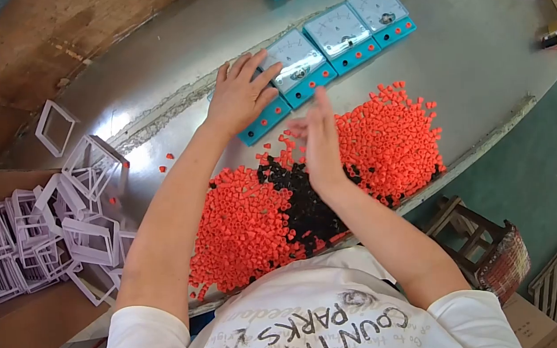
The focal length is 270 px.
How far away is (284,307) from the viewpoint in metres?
0.257

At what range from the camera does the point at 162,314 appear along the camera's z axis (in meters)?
0.222

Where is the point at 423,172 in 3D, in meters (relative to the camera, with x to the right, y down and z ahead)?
(0.283, 0.003, 0.476)

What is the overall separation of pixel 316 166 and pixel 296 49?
0.709ft

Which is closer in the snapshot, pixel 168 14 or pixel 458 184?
pixel 168 14

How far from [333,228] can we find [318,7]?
0.434 metres

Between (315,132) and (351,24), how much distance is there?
0.238 m

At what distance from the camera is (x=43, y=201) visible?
1.373 ft

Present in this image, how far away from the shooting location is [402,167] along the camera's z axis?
470mm

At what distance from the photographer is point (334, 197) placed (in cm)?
37.5

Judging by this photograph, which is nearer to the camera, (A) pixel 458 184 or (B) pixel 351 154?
(B) pixel 351 154

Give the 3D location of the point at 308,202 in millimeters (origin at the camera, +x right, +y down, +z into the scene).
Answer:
(54, 52, 493)

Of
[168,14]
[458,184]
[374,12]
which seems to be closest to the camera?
[374,12]

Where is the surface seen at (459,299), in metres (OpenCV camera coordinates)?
(0.204, 0.147, 0.234)

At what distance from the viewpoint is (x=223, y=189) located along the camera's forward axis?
1.612 feet

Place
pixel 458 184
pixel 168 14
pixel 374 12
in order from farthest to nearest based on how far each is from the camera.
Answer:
pixel 458 184, pixel 168 14, pixel 374 12

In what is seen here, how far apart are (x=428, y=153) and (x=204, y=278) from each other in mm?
510

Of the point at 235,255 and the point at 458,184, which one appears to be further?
the point at 458,184

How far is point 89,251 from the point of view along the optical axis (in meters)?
0.508

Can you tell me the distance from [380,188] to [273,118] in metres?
0.233

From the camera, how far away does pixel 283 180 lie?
48.8 cm

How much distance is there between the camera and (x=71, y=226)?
1.447ft

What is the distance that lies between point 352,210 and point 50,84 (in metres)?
0.681
